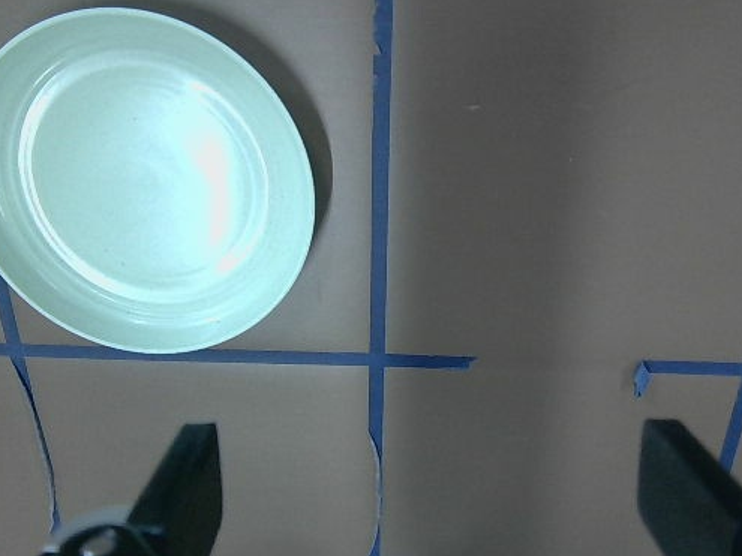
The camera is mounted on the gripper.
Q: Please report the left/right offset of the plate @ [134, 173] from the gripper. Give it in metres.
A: Left: 0.16 meters.
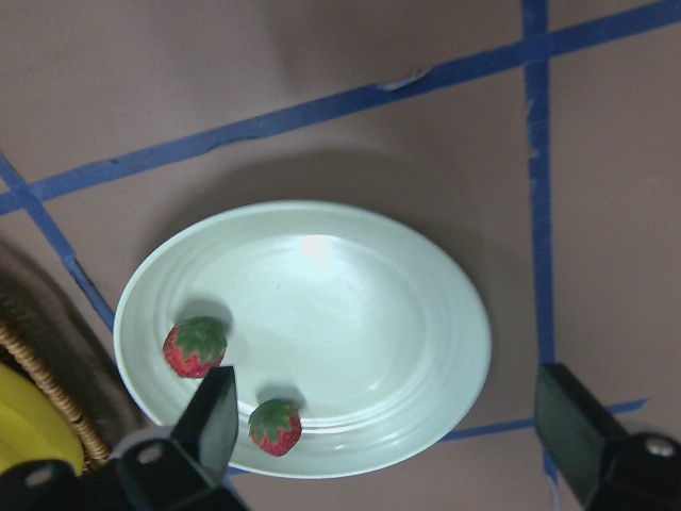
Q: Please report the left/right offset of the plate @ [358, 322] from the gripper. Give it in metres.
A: Left: 0.01 meters.
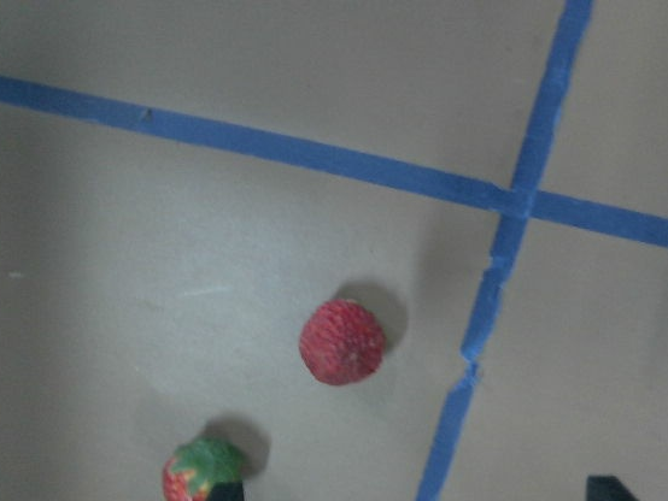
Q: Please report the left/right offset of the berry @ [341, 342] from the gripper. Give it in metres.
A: Left: 0.02 meters.
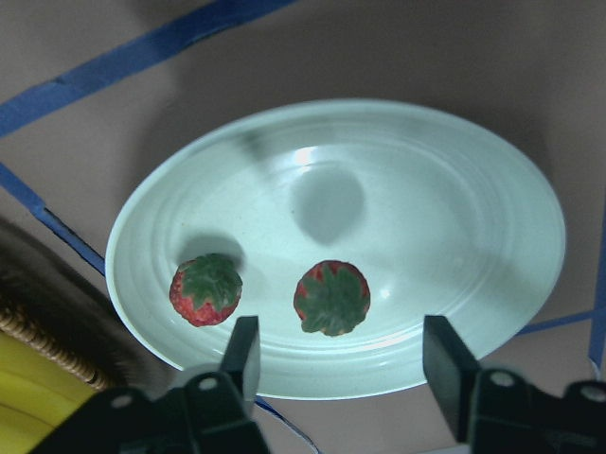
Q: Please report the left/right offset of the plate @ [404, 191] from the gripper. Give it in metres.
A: Right: 0.03 meters.
